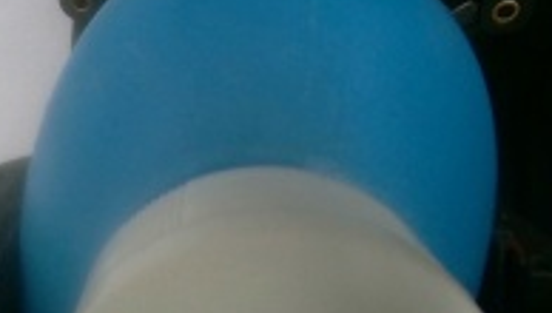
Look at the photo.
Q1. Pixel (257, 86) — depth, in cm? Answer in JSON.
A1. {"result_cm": 7.3}

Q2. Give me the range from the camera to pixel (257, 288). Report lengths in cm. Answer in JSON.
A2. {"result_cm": 5.5}

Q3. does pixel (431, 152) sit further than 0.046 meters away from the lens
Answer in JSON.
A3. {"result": true}

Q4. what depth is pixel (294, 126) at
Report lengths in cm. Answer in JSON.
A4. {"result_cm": 7.2}

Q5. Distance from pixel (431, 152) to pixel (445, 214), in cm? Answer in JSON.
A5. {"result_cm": 0.8}

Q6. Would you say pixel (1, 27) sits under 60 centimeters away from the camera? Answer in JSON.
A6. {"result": true}

